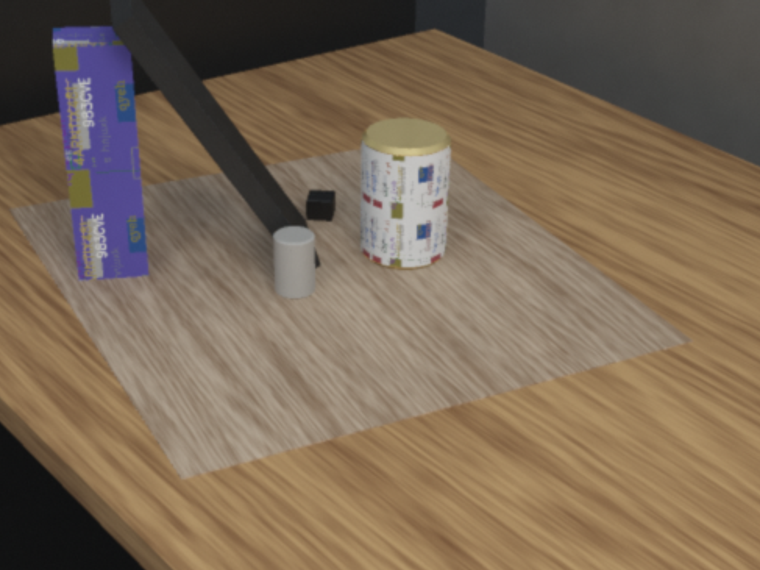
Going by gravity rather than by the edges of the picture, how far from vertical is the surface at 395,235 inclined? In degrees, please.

0°

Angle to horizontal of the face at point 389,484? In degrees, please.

0°

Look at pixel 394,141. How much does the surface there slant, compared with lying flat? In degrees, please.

2°

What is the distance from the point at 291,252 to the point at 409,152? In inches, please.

4.9 in

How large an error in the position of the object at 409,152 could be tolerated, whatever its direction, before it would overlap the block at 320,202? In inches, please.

1.9 in

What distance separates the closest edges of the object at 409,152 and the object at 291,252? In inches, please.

2.4 in

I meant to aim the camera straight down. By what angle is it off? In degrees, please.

62°

